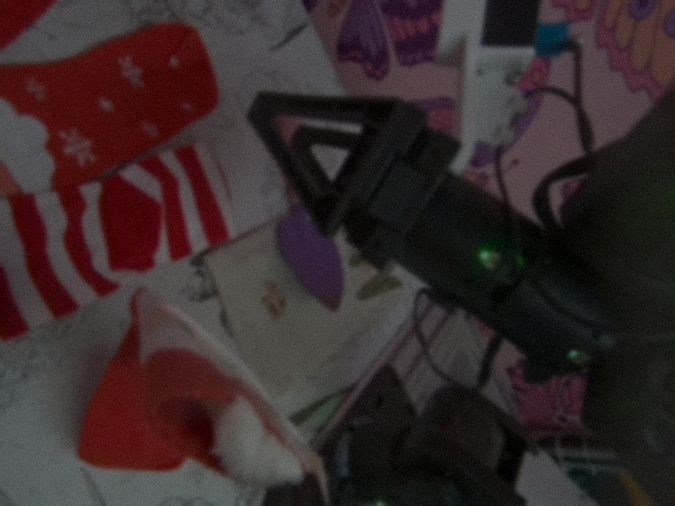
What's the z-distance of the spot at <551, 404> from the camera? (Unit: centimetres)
61.3cm
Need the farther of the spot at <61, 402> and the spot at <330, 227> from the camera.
the spot at <61, 402>
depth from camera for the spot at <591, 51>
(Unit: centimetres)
43.4cm
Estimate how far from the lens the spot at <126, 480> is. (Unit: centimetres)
24.4cm
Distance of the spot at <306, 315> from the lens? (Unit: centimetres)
38.6cm
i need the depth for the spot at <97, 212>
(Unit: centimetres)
27.0cm
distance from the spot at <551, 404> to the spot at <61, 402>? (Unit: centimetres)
62.8cm
